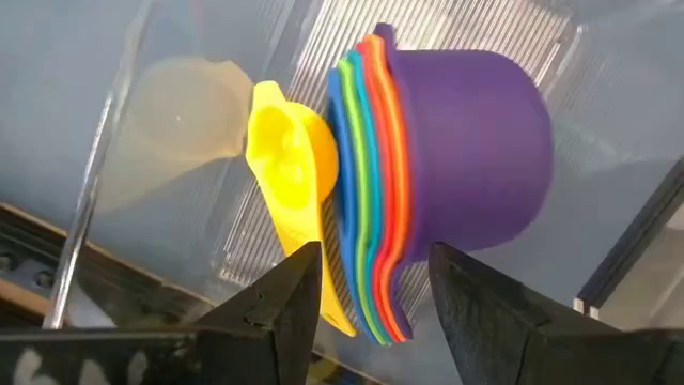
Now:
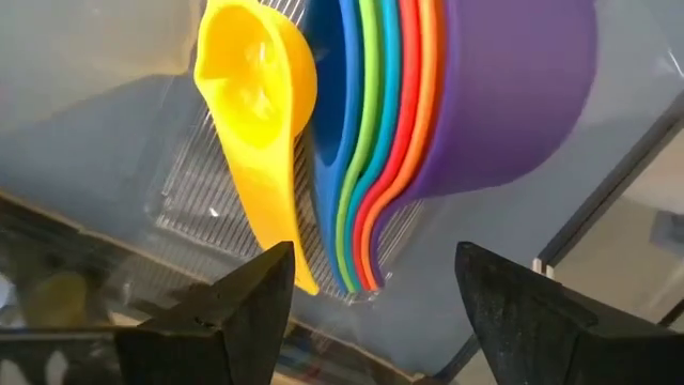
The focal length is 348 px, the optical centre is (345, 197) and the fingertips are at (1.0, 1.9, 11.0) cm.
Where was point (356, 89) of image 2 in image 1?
[351, 168]
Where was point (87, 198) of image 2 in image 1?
[167, 257]
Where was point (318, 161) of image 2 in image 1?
[340, 230]
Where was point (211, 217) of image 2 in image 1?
[262, 269]
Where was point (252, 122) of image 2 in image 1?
[289, 191]
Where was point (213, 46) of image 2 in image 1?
[259, 134]
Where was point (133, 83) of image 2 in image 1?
[202, 166]
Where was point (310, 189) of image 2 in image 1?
[338, 255]
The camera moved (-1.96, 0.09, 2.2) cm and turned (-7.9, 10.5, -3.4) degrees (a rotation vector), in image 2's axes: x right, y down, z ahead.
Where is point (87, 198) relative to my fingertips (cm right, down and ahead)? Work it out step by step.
In image 1: (167, 257)
Lens distortion: small
Without the rotation = (167, 257) rotated by (7.9, -10.5, 3.4) degrees = (78, 199)
Shift in x = 78 - 87 = -9 px, too small to triangulate
Estimated depth: about 16.3 cm
Right of the camera: about -12.3 cm
Down from the camera: about 0.0 cm
From the fingertips = (right, down, depth) - fingertips = (-12.3, 0.0, 16.3) - (1.0, 1.9, 11.0) = (-13.3, -1.9, 5.3) cm
Between the fingers? no
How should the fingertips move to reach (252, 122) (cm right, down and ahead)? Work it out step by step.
In image 1: (289, 191)
Lens distortion: small
Without the rotation = (289, 191) rotated by (7.9, -10.5, 3.4) degrees = (221, 135)
Shift in x = 221 - 252 = -31 px
Pixels from centre = 221 - 345 = -124 px
Depth = (focal length * move right - pixels from centre * move ahead) / shift = (348 * (-1.96) - (-124) * 2.2) / (-31) = (-682.08 - (-272.8)) / (-31) = -409.28 / (-31) = 13.2 cm
Right of the camera = (x - centre x) * depth / focal length = (252 - 345) * 13.2 / 348 = -3.5 cm
Down from the camera = (y - centre y) * depth / focal length = (122 - 197) * 13.2 / 348 = -2.8 cm
From the fingertips = (right, down, depth) - fingertips = (-3.5, -2.8, 13.2) - (1.0, 1.9, 11.0) = (-4.5, -4.7, 2.2) cm
Between the fingers? no
